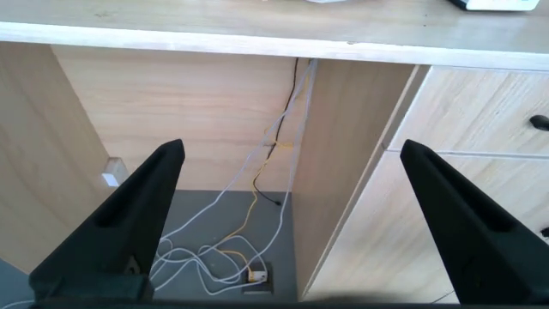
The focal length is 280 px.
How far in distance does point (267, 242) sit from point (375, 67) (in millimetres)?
886

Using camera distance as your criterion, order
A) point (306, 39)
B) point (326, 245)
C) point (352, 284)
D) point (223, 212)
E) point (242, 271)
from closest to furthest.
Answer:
point (306, 39)
point (326, 245)
point (352, 284)
point (242, 271)
point (223, 212)

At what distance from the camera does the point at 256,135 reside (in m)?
1.048

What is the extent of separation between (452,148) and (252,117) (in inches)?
27.47

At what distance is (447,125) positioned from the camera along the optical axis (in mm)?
346

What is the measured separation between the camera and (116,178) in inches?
43.79

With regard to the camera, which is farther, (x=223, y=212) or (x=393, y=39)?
(x=223, y=212)

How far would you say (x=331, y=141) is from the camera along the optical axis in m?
0.652

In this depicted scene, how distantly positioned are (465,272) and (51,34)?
0.337m

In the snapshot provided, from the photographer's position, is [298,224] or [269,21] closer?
[269,21]

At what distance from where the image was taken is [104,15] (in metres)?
0.281

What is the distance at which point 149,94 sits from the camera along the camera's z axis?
0.926 meters

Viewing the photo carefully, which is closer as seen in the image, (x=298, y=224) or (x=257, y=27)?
(x=257, y=27)

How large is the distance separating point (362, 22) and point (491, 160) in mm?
266

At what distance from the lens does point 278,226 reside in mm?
1203

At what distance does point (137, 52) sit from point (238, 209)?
707 millimetres

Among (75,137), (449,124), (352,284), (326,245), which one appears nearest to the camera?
(449,124)

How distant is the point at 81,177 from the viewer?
0.963m

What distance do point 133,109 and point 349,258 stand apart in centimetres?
81.5

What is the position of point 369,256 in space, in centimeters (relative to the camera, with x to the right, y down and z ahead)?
(21.1, 21.4, 64.7)

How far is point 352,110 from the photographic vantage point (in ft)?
1.710

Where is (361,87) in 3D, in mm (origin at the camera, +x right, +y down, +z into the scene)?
(144, -120, 481)

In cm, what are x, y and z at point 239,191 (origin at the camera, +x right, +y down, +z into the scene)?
(-15.6, 14.2, 129.8)
